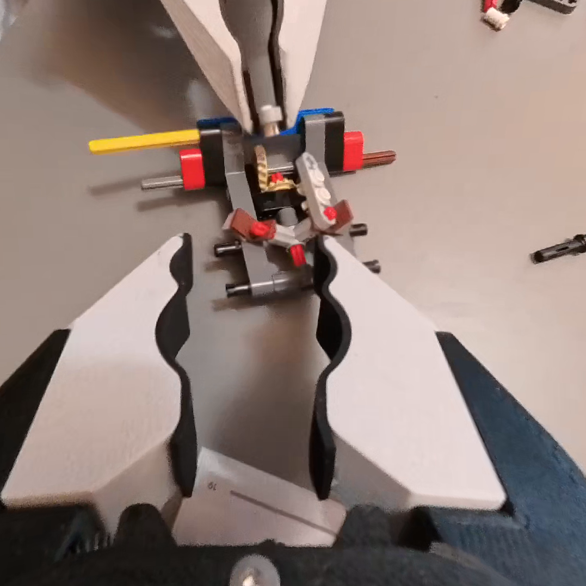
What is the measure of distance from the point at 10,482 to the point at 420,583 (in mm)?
56

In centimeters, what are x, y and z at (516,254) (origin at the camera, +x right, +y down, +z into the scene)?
(8.5, -1.5, 17.9)

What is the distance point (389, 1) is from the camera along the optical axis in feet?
0.683

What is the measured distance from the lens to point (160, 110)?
18.8cm

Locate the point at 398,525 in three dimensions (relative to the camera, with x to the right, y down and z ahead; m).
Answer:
(0.015, 0.035, 0.069)

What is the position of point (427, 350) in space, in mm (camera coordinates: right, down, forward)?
(26, 11, 90)

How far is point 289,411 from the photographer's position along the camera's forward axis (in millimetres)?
159

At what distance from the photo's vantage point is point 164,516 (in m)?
0.146

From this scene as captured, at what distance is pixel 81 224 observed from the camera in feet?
0.569

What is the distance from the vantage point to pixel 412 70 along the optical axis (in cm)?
19.9

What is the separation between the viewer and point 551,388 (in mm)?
166

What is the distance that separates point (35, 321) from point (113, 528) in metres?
0.124

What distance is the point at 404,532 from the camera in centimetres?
6.9

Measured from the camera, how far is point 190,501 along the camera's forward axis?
0.149 metres

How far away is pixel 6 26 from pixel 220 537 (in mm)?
320
